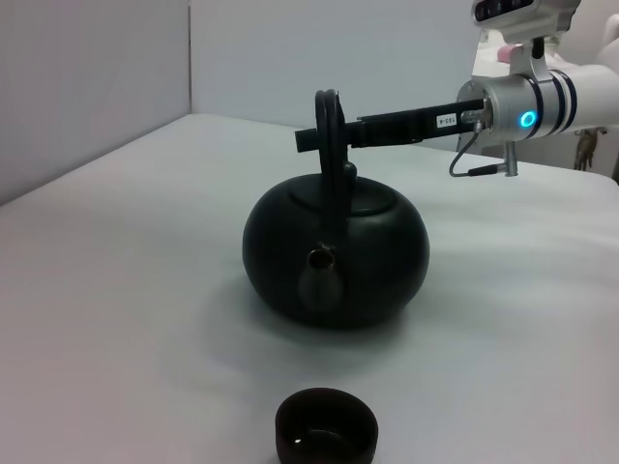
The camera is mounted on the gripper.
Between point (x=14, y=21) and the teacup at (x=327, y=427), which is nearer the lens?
The teacup at (x=327, y=427) is nearer.
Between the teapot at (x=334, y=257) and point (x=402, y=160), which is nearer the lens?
The teapot at (x=334, y=257) is nearer.
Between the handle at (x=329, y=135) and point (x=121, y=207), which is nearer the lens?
The handle at (x=329, y=135) is nearer.
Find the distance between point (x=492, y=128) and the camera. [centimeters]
It's roughly 43.8 cm from the lens.
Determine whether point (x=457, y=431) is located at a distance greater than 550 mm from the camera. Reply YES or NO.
NO
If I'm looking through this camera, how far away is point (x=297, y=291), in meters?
About 0.380 m.
